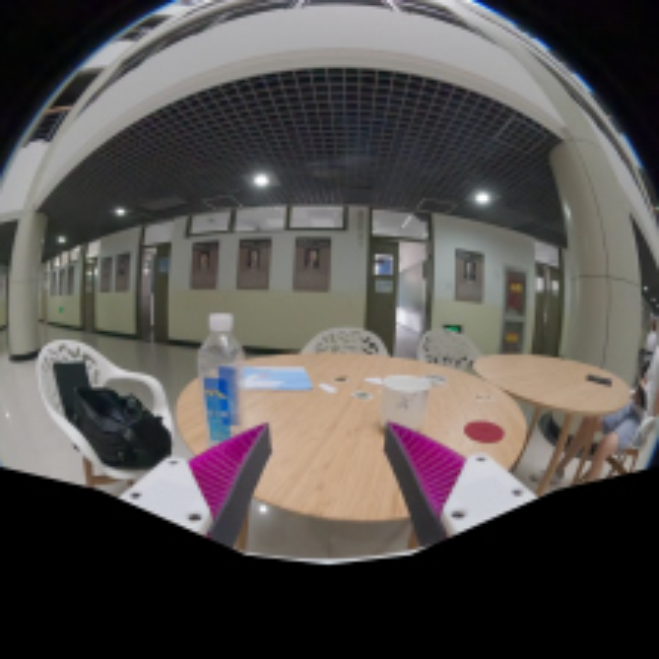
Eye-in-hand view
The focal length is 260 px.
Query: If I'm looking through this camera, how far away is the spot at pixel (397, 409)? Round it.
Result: around 41 cm
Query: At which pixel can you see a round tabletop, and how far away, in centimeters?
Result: (329, 444), 40 cm
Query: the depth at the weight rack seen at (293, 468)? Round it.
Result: I can't see the weight rack here.
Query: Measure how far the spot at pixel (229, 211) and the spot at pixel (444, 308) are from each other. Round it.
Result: around 410 cm
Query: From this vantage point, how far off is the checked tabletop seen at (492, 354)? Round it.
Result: I'd need a view that shows the checked tabletop, and this one doesn't.
